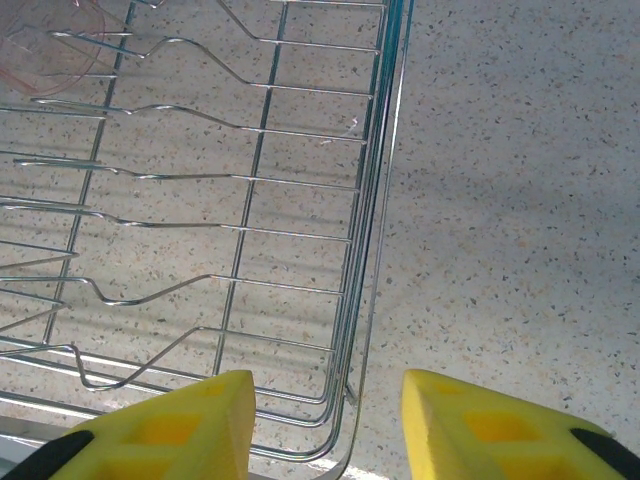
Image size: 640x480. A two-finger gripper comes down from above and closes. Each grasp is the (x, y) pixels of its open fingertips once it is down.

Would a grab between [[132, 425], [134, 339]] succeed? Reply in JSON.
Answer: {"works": true}

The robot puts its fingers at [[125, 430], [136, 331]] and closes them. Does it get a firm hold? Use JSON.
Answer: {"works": true}

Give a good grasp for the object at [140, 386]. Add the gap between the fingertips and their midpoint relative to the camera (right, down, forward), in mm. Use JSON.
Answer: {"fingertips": [[122, 407], [129, 350]], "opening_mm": 35, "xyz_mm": [-124, 85, 246]}

